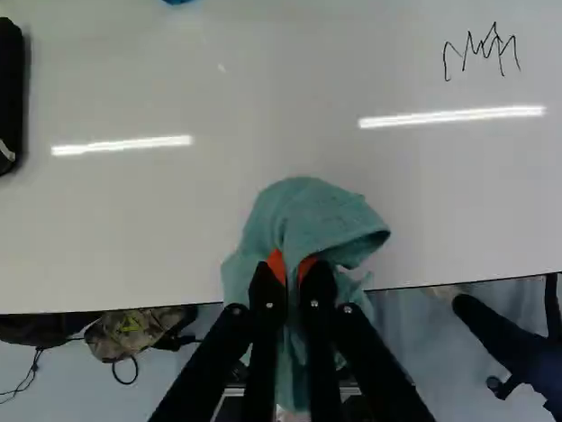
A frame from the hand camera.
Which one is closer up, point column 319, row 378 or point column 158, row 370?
Point column 319, row 378.

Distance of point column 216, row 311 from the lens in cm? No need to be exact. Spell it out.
One hundred nine centimetres.

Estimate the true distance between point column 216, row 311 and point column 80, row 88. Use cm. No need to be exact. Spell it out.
One hundred one centimetres.

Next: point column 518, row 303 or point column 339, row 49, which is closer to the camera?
Point column 339, row 49.

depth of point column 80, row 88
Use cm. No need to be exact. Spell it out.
Thirty-seven centimetres.

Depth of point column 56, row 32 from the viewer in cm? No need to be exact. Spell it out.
Thirty-eight centimetres.

